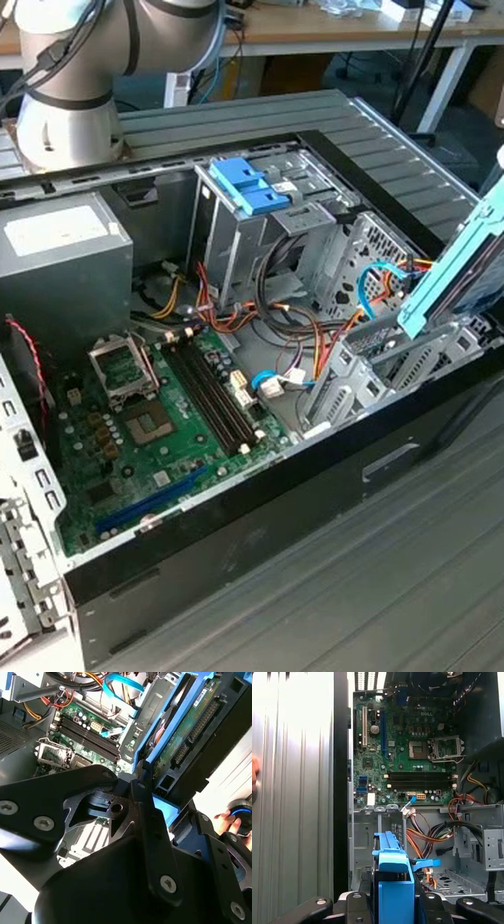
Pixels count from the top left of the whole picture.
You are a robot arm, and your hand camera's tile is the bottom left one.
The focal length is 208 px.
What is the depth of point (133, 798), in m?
0.104
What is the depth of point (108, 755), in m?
0.442
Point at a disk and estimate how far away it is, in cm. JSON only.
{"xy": [188, 746], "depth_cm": 11.8}
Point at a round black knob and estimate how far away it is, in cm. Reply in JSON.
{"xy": [242, 815], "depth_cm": 46.7}
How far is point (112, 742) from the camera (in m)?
0.429
